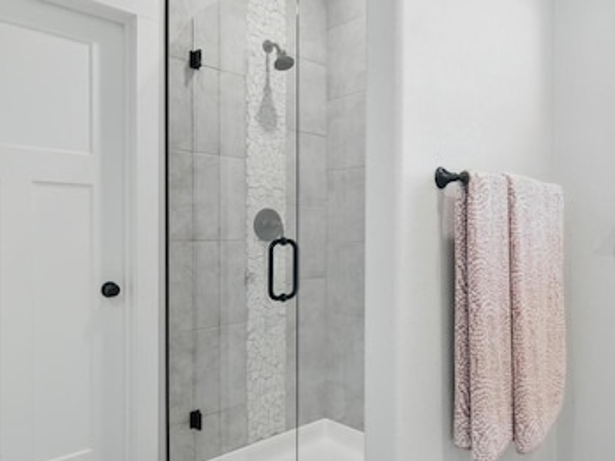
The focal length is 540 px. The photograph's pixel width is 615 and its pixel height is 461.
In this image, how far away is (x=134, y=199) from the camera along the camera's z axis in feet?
7.19

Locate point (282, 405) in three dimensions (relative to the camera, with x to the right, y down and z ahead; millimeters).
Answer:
(-90, 687, 2114)

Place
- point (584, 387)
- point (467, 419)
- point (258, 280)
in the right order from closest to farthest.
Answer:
point (467, 419)
point (584, 387)
point (258, 280)

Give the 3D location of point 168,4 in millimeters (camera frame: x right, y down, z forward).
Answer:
(-564, -934, 2291)

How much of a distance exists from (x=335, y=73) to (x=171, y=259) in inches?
39.8

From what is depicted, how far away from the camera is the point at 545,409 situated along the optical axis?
4.84 feet

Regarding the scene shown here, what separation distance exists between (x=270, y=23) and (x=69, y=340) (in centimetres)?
143

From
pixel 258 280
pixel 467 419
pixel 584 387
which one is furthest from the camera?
pixel 258 280

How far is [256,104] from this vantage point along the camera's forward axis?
213cm

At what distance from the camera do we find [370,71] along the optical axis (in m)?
1.33

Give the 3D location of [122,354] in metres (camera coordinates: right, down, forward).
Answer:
(-0.73, 0.50, 2.24)

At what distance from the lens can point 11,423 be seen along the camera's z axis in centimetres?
200

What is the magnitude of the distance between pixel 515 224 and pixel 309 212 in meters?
0.85

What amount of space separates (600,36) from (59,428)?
2.41 meters

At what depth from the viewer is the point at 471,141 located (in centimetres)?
147

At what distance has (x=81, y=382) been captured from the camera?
2155mm

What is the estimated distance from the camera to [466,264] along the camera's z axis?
1.31 m

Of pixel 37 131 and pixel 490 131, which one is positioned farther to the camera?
pixel 37 131

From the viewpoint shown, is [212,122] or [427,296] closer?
[427,296]

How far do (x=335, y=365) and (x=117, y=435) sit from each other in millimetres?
954

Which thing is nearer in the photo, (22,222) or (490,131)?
(490,131)

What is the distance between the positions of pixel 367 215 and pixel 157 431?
148 cm

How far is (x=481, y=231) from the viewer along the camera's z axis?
1.30m
